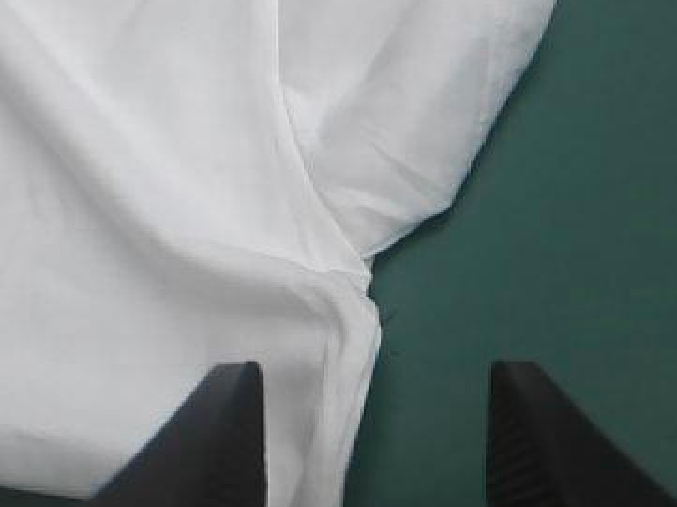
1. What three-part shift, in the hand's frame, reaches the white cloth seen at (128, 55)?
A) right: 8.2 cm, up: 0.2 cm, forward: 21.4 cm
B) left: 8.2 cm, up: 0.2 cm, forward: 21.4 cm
B) left: 8.2 cm, up: 0.2 cm, forward: 21.4 cm
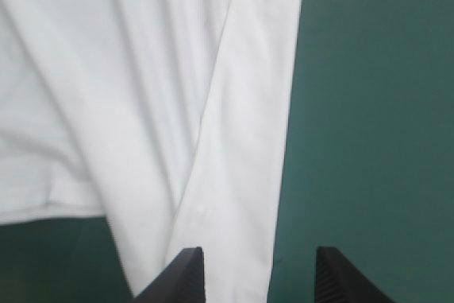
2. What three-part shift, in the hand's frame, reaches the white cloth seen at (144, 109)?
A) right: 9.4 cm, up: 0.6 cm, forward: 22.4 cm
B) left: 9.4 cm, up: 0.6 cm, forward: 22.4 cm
B) left: 9.4 cm, up: 0.6 cm, forward: 22.4 cm
